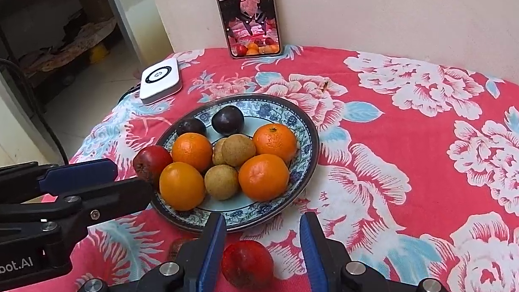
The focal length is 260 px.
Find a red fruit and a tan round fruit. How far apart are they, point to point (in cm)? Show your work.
Red fruit: pixel (246, 260), depth ≈ 13.1 cm
Tan round fruit: pixel (222, 184), depth ≈ 17.7 cm
Difference in the image plane ≈ 4.1 cm
Depth difference = 17.7 − 13.1 = 4.6 cm
Straight-line distance = √(difference in the image plane² + depth difference²) = √(4.1² + 4.6²) = 6.2 cm
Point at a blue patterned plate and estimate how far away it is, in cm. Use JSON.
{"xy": [260, 110], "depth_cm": 25.0}
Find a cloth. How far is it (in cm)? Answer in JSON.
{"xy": [437, 176], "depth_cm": 17.0}
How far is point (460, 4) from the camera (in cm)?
19.9
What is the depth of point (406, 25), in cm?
25.3
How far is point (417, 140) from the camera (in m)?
0.198
